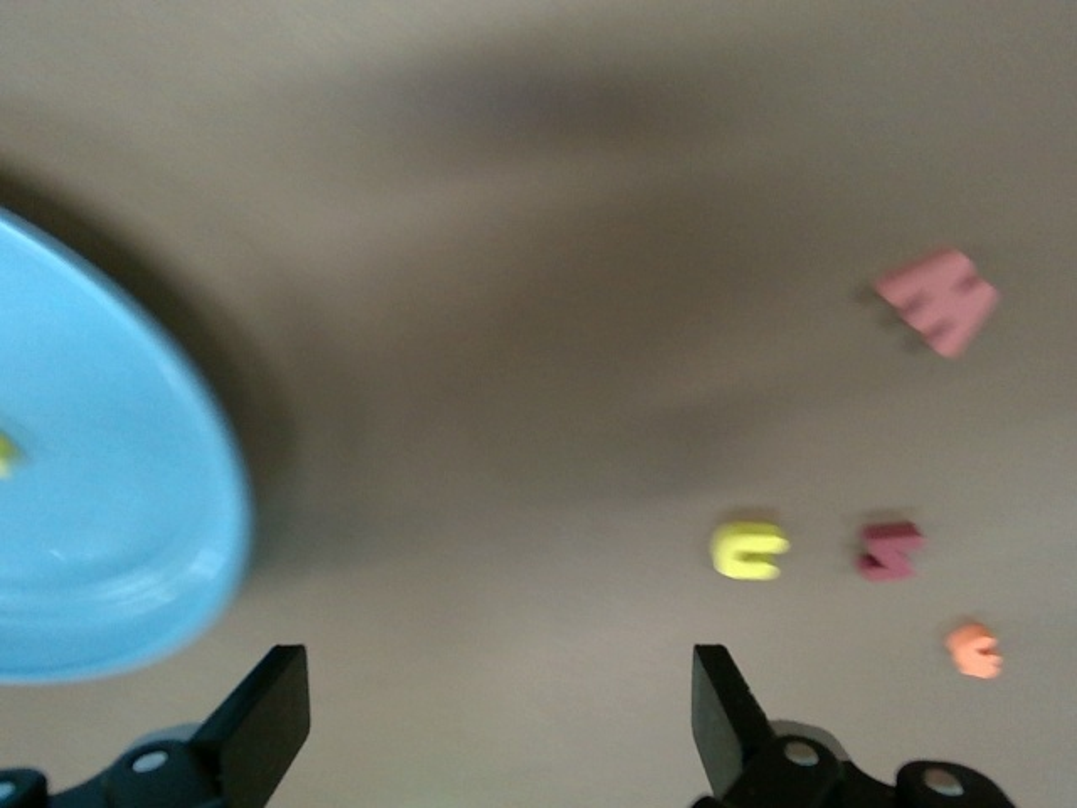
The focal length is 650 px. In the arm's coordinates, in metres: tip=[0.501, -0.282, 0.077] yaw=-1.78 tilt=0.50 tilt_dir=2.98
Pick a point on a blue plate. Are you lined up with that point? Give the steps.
Blue plate: at (125, 497)
Spot straight below the gripper: (505, 459)
Offset right in the picture: about -0.132 m
Offset up in the picture: about -0.003 m
Picture right, in the arm's axes = (cos(yaw), sin(yaw)) = (cos(-1.78), sin(-1.78)) = (-0.208, -0.978)
Picture up, in the arm's axes = (-sin(yaw), cos(yaw)) = (0.978, -0.208)
Move = offset right * picture right + offset up * picture up = -0.132 * (-0.208, -0.978) + (-0.003) * (0.978, -0.208) = (0.025, 0.130) m
New position = tip + move = (0.501, -0.282) + (0.025, 0.130) = (0.526, -0.152) m
Distance to move = sqrt(0.025^2 + 0.130^2) = 0.132 m
Lined up (within 0.02 m)? 0.132 >= 0.02, so no
